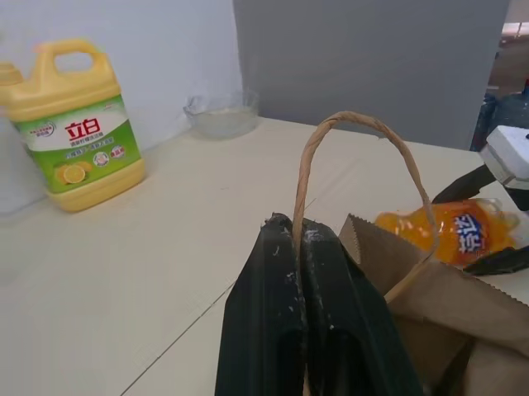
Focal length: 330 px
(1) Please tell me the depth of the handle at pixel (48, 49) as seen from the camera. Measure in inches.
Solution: Its depth is about 16.7 inches.
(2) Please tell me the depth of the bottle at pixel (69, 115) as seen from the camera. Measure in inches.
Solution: Its depth is about 17.7 inches.
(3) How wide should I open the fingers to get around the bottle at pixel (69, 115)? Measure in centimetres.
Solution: Something like 14.3 centimetres.
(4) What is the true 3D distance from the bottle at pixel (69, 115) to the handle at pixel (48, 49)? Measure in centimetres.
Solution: It's about 8.5 centimetres.
